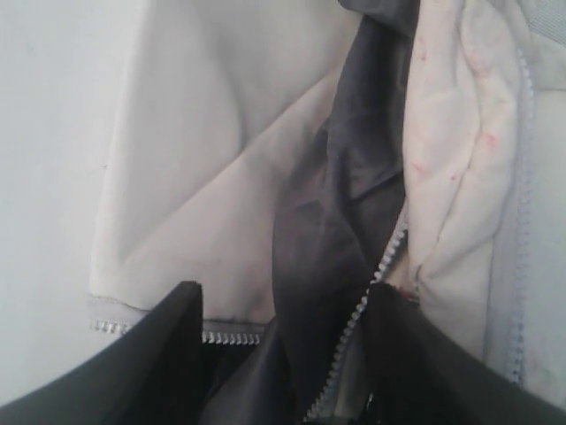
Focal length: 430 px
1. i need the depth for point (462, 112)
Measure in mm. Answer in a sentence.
Judging by eye, point (462, 112) is 128 mm from the camera.
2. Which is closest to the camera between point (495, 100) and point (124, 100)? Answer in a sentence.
For point (495, 100) versus point (124, 100), closer to the camera is point (495, 100).
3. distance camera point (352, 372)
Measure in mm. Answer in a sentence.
The range from the camera to point (352, 372) is 157 mm.
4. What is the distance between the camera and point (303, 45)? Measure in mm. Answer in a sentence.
The z-distance from the camera to point (303, 45) is 199 mm.
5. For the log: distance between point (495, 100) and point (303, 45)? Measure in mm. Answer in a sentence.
The vector from point (495, 100) to point (303, 45) has a length of 98 mm.
